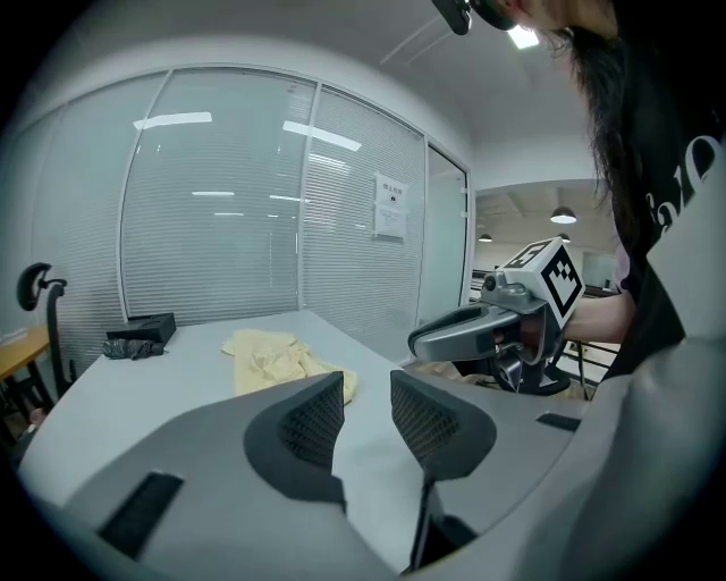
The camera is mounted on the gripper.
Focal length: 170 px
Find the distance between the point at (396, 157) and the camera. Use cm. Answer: 120.3
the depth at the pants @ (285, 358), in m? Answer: 0.402
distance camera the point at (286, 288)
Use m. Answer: 0.965
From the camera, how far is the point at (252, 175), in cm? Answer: 74.3
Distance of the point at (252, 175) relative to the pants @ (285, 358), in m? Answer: 0.971
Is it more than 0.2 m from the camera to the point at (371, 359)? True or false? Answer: True.
